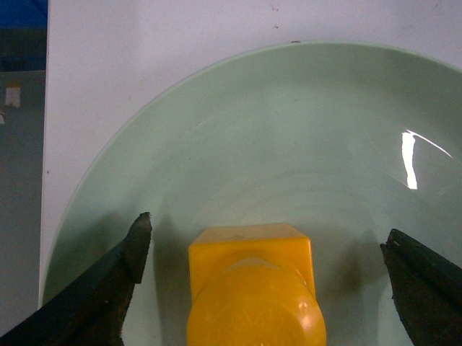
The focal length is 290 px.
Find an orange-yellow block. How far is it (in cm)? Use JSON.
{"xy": [254, 295], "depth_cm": 6.7}
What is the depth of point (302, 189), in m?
0.110
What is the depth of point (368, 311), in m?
0.104
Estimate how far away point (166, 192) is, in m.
0.110
